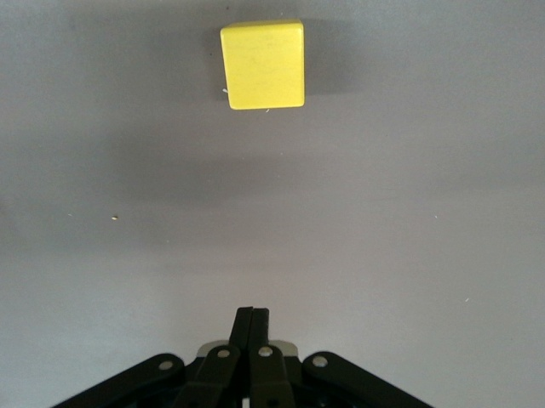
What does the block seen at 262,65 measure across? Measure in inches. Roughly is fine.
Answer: 2 in
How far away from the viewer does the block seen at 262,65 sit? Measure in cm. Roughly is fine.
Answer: 20 cm
